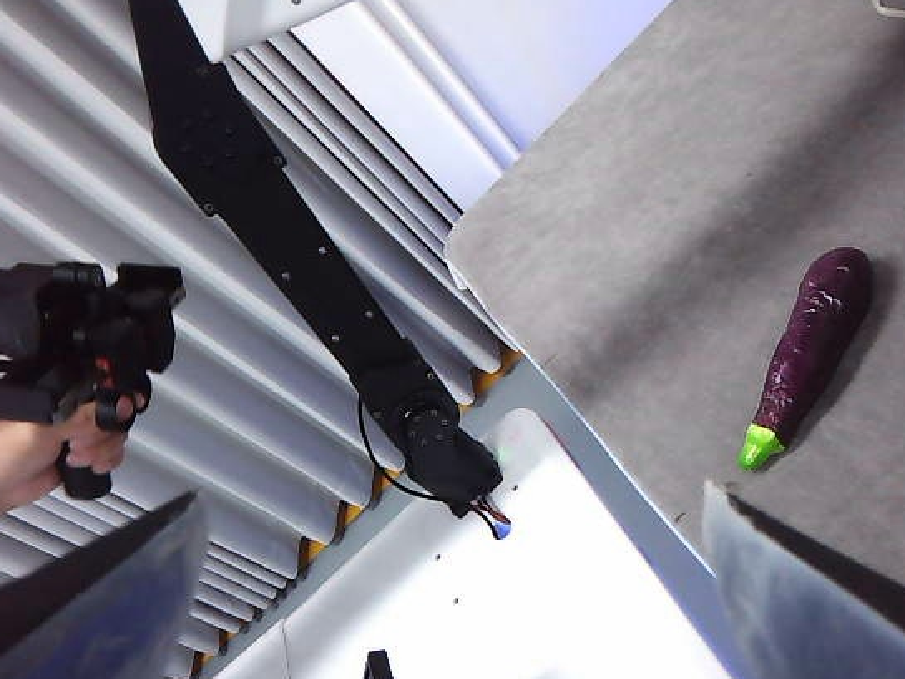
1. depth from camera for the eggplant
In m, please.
0.493
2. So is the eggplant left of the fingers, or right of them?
right
